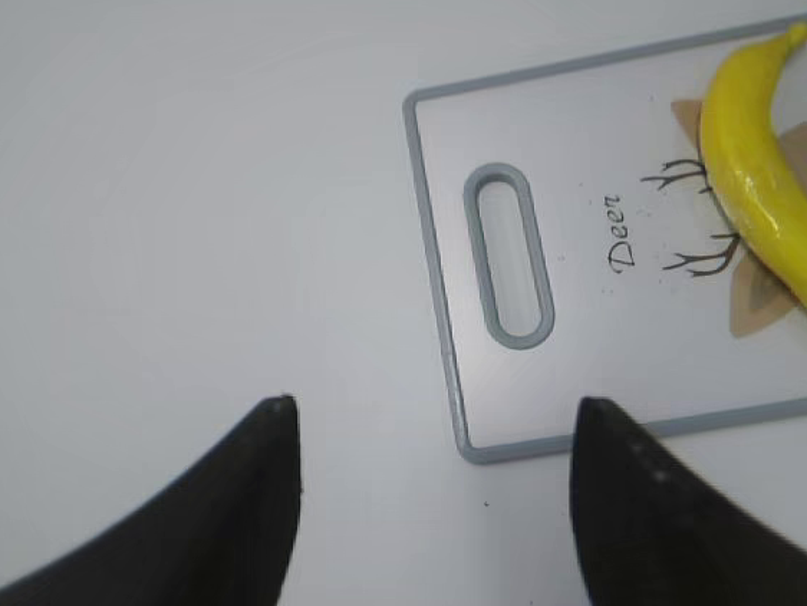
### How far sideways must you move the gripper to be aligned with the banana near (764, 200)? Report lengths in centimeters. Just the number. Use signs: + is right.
17.7

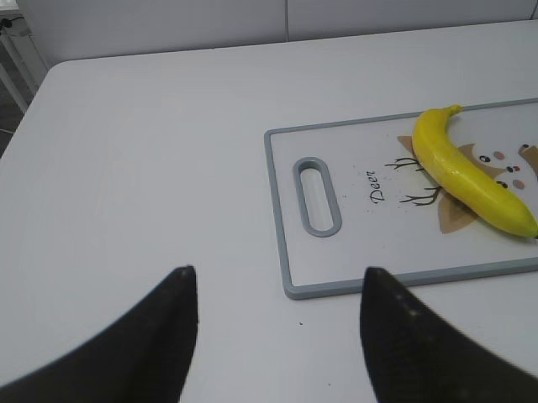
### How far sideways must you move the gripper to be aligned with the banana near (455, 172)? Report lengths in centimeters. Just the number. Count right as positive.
17.8

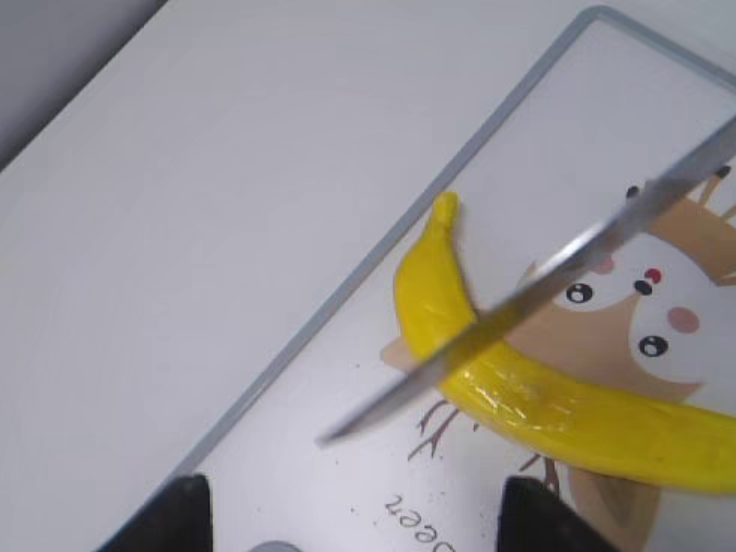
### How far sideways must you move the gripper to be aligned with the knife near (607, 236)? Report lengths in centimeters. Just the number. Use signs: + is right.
11.9

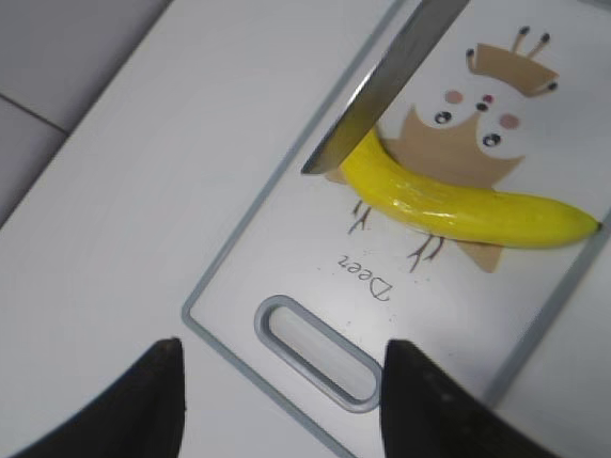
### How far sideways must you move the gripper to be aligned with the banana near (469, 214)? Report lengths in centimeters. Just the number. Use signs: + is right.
12.2

